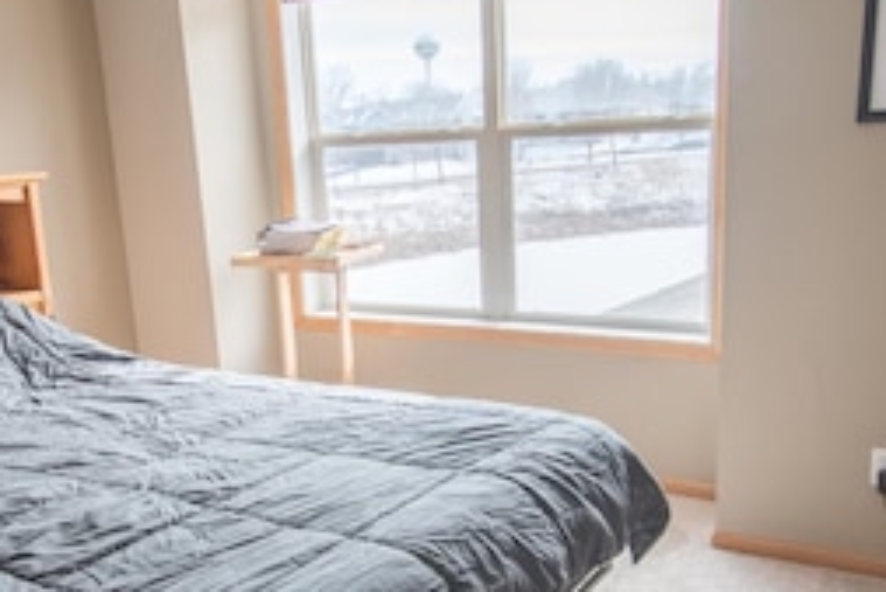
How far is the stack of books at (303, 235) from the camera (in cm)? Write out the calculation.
Edge pixels: (257, 237), (339, 237)
Actual span ≈ 31.9 cm
Apparent span = 339 − 257 = 82 px
Focal length ≈ 960 px
Depth = focal length × actual span / apparent span = 960 × 31.9 / 82 = 373.5 cm
